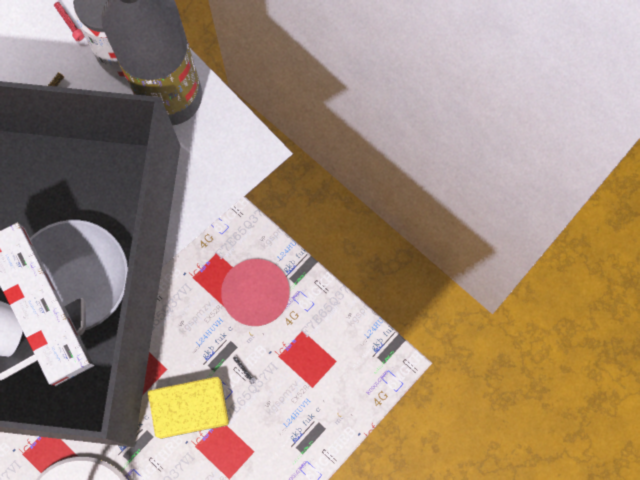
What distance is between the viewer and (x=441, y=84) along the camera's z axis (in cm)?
147.2

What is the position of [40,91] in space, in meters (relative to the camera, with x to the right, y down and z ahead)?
(-0.333, -0.177, 1.242)

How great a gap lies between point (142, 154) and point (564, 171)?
56.5cm

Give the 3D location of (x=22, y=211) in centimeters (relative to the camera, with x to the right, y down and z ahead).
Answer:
(-39.2, -3.8, 137.4)

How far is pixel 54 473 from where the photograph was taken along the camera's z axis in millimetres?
1276

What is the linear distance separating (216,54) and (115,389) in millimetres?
1377

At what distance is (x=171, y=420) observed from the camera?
1.27 m

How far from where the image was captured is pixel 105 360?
1.32m

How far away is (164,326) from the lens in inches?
52.69

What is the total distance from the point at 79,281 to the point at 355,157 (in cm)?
85.2

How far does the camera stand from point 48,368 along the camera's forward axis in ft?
3.88

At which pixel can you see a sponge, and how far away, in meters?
(188, 408), 1.276 meters

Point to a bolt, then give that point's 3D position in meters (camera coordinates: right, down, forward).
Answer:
(69,22), at (-0.344, -0.299, 1.432)

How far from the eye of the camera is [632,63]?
106.7cm

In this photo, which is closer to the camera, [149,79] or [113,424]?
[113,424]

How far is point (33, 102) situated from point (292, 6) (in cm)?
53.5

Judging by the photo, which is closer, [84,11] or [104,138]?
[84,11]

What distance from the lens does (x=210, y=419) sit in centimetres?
127.2
